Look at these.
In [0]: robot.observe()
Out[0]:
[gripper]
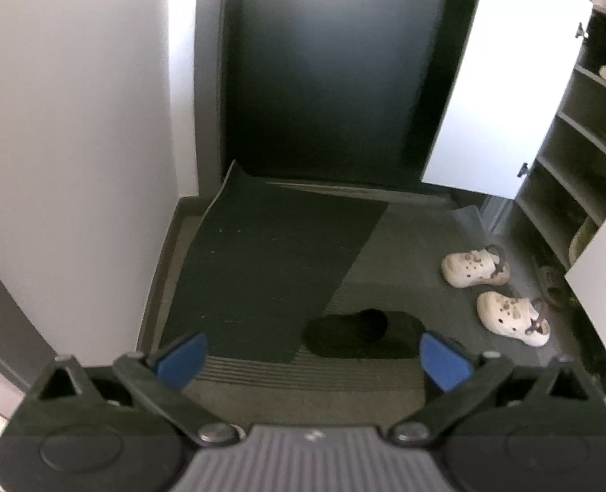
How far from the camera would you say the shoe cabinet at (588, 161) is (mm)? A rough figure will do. 850mm
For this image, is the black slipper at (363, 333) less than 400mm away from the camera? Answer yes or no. no
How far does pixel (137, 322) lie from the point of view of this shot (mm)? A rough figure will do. 590mm
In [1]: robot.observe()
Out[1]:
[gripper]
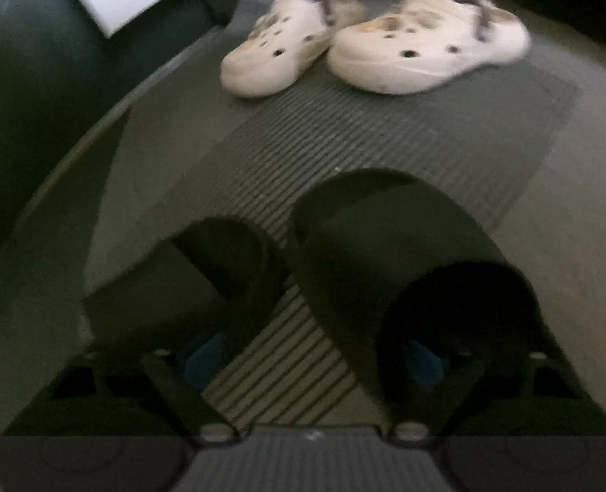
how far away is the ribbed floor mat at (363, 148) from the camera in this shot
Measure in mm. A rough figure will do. 281mm
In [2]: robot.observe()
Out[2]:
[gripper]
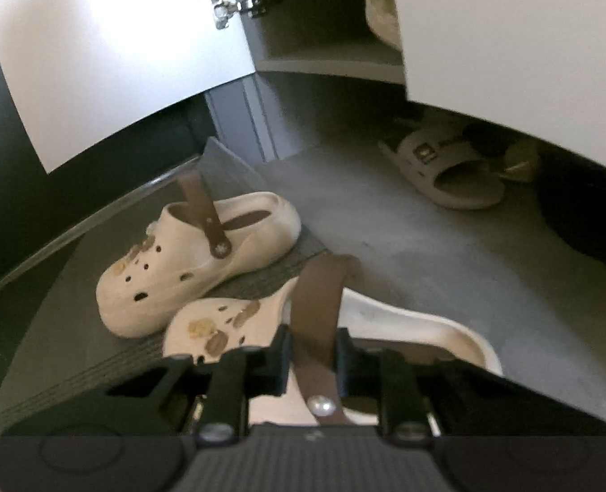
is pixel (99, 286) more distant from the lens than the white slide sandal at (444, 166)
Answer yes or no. no
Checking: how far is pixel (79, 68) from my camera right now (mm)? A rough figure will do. 371mm
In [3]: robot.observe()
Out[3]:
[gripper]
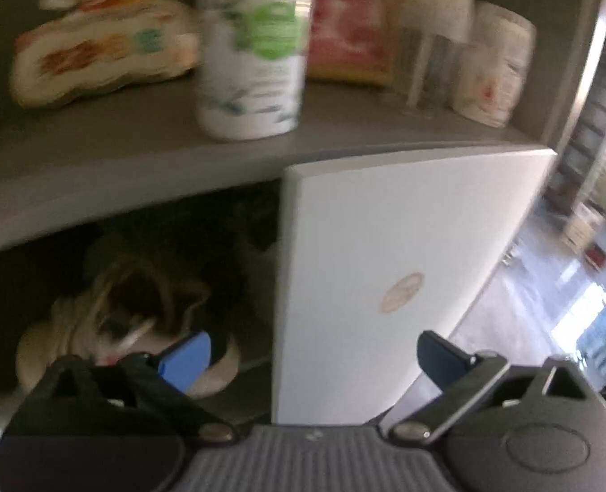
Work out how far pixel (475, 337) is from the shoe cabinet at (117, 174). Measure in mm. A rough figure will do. 1476mm
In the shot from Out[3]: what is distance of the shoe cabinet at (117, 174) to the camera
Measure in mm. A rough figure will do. 162mm
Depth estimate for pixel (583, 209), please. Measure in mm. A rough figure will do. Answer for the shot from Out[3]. 1895mm
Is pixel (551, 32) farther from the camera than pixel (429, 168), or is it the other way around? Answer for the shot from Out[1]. pixel (551, 32)
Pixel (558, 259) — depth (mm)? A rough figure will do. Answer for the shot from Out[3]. 1806mm
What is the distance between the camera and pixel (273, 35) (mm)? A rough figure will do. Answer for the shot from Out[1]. 342mm
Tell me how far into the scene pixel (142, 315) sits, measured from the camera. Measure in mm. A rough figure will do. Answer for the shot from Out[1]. 176mm
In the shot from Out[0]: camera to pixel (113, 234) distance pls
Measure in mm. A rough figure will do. 484mm
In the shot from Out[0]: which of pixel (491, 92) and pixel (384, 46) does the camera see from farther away pixel (384, 46)
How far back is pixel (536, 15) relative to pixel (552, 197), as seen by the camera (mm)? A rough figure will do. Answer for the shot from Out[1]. 150mm
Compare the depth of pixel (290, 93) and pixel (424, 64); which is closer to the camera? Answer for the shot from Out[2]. pixel (424, 64)
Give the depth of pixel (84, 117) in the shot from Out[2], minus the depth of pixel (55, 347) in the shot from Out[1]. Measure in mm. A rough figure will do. 134mm
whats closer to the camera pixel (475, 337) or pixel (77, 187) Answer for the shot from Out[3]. pixel (77, 187)
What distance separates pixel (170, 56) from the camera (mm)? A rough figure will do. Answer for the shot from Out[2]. 430mm
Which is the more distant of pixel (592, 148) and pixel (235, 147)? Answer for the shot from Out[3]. pixel (592, 148)
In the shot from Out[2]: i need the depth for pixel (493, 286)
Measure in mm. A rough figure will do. 283mm
